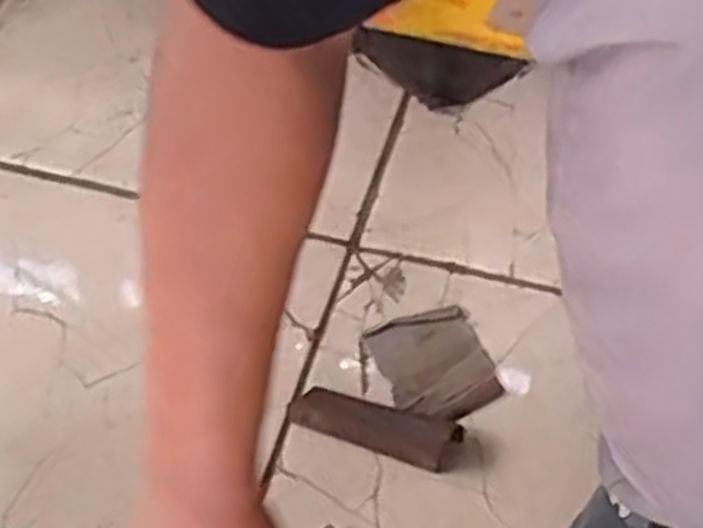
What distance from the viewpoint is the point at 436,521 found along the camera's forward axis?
0.606 m

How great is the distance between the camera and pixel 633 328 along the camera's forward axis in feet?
0.918

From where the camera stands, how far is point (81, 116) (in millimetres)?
819

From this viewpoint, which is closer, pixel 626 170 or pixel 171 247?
pixel 626 170

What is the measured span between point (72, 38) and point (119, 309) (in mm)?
287

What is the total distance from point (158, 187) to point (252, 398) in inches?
3.93

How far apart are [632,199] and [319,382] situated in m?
0.442

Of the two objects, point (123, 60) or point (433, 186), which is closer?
point (433, 186)

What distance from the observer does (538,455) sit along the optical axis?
61.9cm

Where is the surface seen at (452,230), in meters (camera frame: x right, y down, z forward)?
(0.077, -0.026, 0.714)

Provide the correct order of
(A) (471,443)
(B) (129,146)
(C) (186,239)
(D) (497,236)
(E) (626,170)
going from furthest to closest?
(B) (129,146), (D) (497,236), (A) (471,443), (C) (186,239), (E) (626,170)

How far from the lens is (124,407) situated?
0.666 metres

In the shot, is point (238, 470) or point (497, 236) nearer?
point (238, 470)

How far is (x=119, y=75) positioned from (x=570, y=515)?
20.83 inches

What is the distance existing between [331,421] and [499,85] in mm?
324

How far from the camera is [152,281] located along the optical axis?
388mm

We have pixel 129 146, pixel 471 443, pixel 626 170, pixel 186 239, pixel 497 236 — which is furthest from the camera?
pixel 129 146

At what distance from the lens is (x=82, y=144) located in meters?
0.803

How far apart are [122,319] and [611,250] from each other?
1.682 ft

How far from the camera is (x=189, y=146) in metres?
0.364

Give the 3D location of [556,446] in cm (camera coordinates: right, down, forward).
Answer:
(13.4, 11.9, 62.0)

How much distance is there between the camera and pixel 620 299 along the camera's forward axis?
0.273m

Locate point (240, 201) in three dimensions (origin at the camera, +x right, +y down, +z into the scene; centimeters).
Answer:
(-4.4, -2.5, 37.4)
